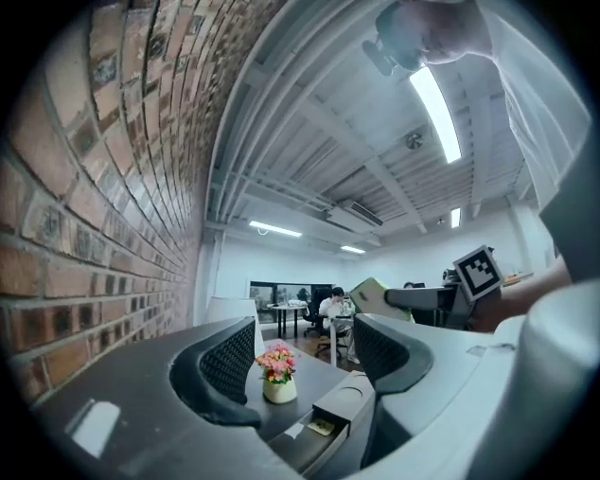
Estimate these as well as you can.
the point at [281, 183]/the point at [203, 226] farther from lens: the point at [203, 226]
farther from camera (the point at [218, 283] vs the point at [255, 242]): the point at [255, 242]
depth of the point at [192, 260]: 1.93 m
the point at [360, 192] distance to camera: 2.58 m
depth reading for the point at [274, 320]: 3.86 m
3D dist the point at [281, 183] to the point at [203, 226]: 2.11 m
